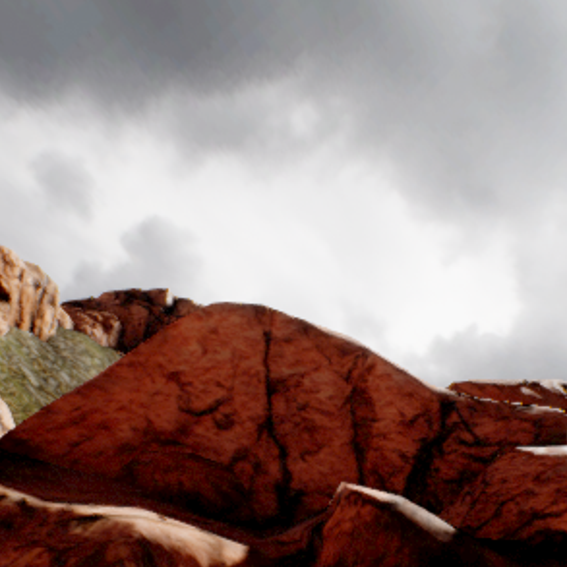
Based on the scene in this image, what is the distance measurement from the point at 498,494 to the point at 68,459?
49.4ft

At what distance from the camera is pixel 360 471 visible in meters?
20.9

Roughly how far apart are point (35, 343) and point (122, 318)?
20.2 metres

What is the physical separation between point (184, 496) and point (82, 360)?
4095 cm

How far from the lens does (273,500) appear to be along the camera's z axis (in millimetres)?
21203

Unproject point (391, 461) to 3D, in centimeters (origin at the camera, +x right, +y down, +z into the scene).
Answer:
(381, 630, 2069)

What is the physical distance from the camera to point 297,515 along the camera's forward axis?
20611mm

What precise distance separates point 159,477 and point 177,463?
0.87m

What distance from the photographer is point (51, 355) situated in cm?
5463

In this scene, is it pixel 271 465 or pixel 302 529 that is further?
pixel 271 465

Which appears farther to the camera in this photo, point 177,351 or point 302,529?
point 177,351

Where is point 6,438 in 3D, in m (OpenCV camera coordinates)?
(-9.85, 5.70, 22.13)

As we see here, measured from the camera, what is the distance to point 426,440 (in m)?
21.0

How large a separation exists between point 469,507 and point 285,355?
465 inches

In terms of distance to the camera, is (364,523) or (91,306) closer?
(364,523)

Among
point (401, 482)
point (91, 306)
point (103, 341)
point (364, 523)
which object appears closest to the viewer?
point (364, 523)

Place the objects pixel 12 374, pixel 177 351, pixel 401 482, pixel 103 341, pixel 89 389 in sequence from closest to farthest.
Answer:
pixel 401 482 < pixel 89 389 < pixel 177 351 < pixel 12 374 < pixel 103 341

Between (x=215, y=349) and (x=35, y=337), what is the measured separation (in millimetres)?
35389

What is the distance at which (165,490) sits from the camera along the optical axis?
21.1m

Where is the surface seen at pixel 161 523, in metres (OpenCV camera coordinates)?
(-2.62, 5.19, 12.68)

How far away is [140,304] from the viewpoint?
7810cm

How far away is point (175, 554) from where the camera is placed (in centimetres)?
1155

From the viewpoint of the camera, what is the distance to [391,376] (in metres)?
22.9
